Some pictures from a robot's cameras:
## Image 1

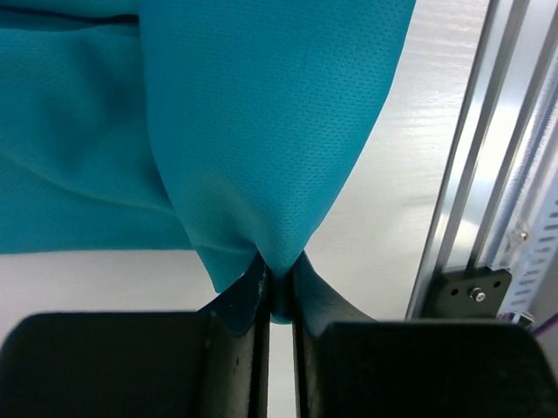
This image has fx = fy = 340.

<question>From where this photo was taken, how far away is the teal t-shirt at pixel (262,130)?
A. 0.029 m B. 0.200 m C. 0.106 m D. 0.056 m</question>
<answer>C.</answer>
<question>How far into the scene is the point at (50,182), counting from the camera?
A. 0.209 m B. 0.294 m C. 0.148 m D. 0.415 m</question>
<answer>C.</answer>
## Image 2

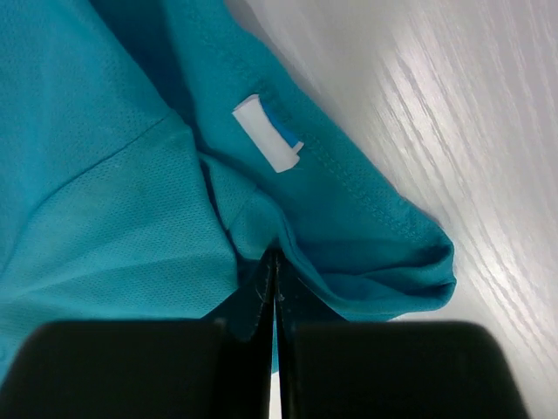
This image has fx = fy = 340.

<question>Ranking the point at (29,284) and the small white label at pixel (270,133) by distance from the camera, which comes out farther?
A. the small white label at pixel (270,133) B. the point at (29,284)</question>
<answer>B.</answer>
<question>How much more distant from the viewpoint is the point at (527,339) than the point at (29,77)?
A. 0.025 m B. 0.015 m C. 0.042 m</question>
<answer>C.</answer>
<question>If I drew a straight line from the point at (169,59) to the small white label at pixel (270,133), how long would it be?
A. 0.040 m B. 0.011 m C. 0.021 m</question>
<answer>A.</answer>
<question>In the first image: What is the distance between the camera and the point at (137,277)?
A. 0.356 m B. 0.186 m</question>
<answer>B.</answer>
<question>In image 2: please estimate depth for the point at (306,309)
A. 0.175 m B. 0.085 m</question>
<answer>B.</answer>
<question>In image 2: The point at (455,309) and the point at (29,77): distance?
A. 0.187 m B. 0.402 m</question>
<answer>A.</answer>
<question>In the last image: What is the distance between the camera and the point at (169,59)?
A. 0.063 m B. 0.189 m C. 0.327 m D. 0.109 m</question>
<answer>D.</answer>
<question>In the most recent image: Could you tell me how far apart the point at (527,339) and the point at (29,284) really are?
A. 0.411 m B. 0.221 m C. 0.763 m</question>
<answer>B.</answer>
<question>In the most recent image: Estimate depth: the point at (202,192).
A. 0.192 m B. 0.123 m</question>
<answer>B.</answer>
